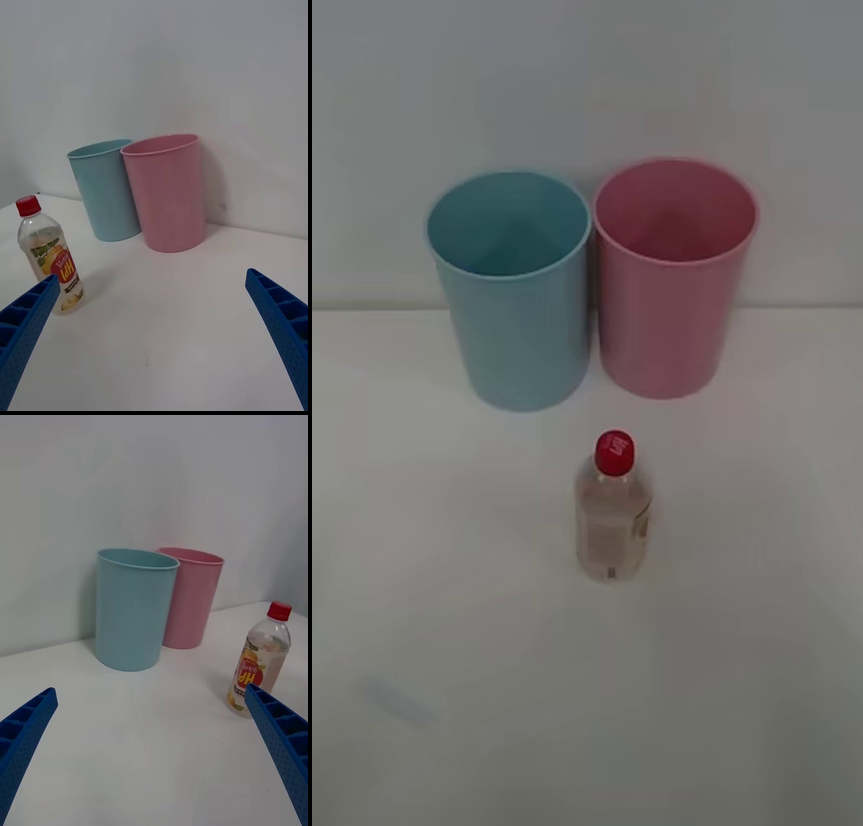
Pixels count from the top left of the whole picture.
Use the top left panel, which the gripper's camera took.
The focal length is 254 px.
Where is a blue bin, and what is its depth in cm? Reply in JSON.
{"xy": [106, 191], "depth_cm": 58.0}
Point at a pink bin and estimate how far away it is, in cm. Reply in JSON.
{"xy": [166, 191], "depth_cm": 49.1}
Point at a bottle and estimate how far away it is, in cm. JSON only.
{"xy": [51, 264], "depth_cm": 39.9}
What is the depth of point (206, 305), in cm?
40.3
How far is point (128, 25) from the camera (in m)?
0.545
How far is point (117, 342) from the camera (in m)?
0.370
